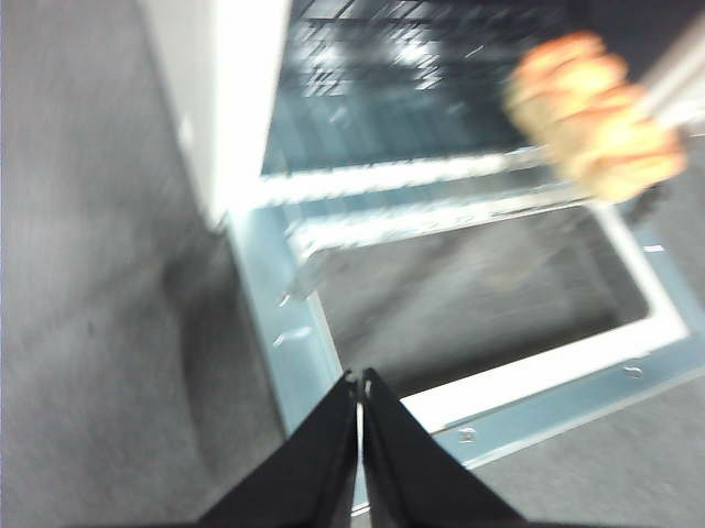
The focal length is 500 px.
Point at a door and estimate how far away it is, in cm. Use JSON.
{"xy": [550, 380], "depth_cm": 28.2}
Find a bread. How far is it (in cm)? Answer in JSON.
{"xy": [596, 114], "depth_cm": 27.8}
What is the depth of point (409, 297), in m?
0.328
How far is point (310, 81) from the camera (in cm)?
34.7
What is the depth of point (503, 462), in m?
0.296
